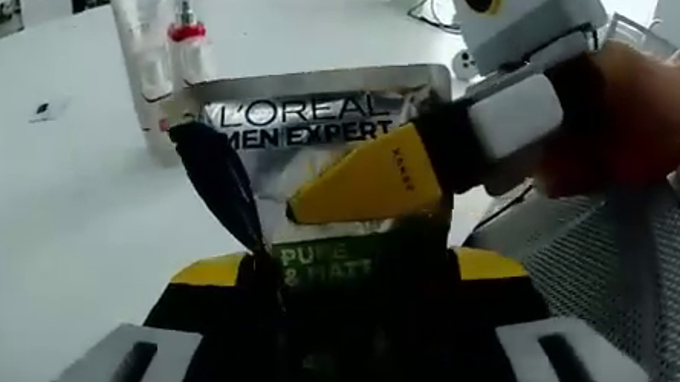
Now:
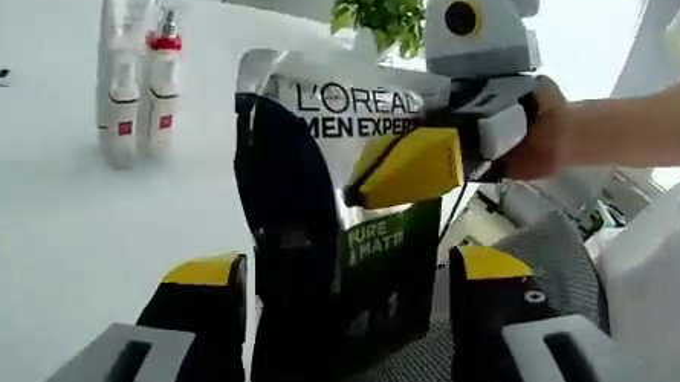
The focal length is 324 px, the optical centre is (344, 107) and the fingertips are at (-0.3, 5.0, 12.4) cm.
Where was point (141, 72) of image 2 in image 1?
[170, 66]
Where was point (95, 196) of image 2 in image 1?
[149, 198]
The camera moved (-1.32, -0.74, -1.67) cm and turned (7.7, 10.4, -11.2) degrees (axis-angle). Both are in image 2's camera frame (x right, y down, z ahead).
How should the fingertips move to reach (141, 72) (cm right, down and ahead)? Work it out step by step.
Match in image 1: (170, 66)
Lens distortion: too large to triangulate
Estimated depth: about 27.1 cm
Right of the camera: about -19.9 cm
Down from the camera: about -3.5 cm
Offset = (right, down, depth) - fingertips = (-19.9, -3.5, 27.1) - (-0.3, 5.0, 12.4) = (-19.6, -8.5, 14.7) cm
Is that point where the fingertips would close? no
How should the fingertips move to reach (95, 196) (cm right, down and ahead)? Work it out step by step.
Match in image 1: (149, 198)
Lens distortion: too large to triangulate
Estimated depth: about 22.7 cm
Right of the camera: about -23.2 cm
Down from the camera: about 8.2 cm
Offset = (right, down, depth) - fingertips = (-23.2, 8.2, 22.7) - (-0.3, 5.0, 12.4) = (-22.9, 3.2, 10.3) cm
Is that point where the fingertips would close? no
